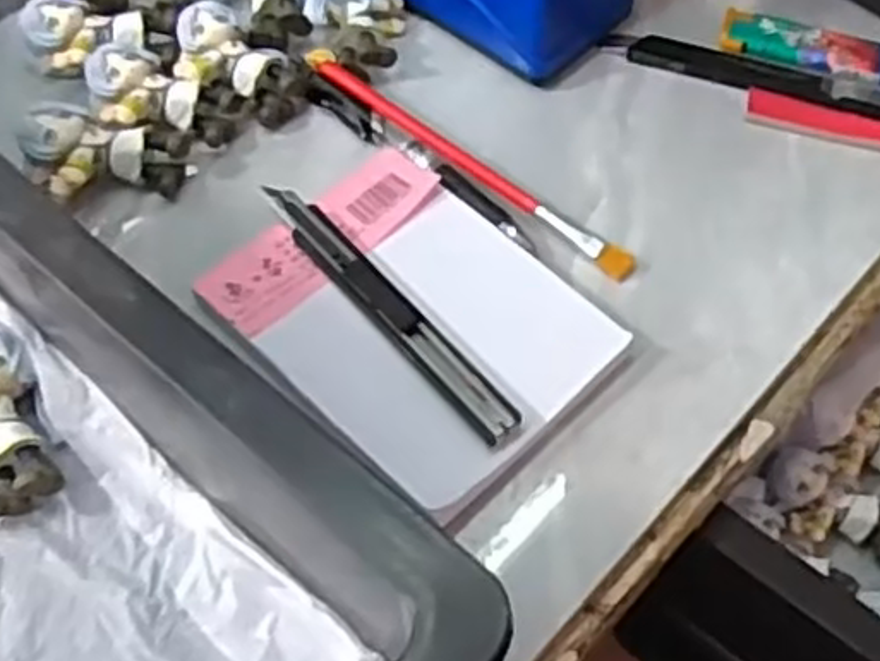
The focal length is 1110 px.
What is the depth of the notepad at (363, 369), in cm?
40.3
